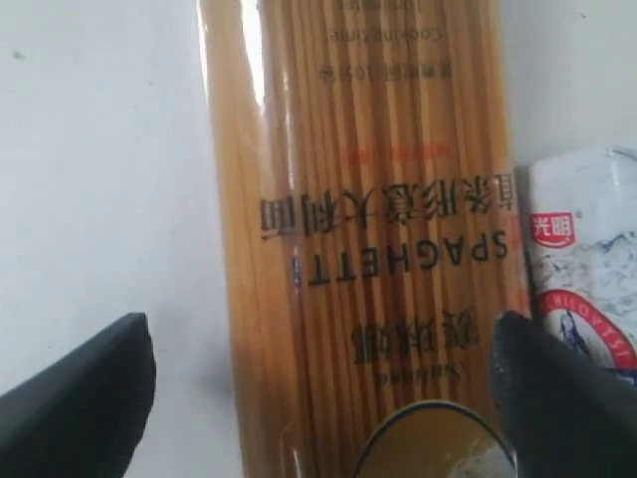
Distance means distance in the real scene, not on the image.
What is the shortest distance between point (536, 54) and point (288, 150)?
0.348 ft

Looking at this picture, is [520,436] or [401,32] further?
[401,32]

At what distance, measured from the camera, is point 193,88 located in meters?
0.140

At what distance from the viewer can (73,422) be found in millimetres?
82

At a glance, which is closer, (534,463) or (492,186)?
(534,463)

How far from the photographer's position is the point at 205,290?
139 millimetres

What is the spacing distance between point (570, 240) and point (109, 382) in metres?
0.121

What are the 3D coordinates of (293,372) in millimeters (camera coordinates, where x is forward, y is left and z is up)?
(122, 6, -39)

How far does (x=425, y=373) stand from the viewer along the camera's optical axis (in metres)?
0.129

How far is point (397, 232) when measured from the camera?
0.422 ft

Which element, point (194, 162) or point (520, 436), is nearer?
point (520, 436)

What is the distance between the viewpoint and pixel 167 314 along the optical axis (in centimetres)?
13.6

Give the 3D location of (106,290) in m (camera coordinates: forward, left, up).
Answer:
(0.131, 0.056, -0.020)

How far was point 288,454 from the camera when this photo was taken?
0.398ft

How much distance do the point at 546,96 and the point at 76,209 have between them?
6.16 inches

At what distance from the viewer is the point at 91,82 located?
0.435ft

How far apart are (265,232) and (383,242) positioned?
3.1 cm
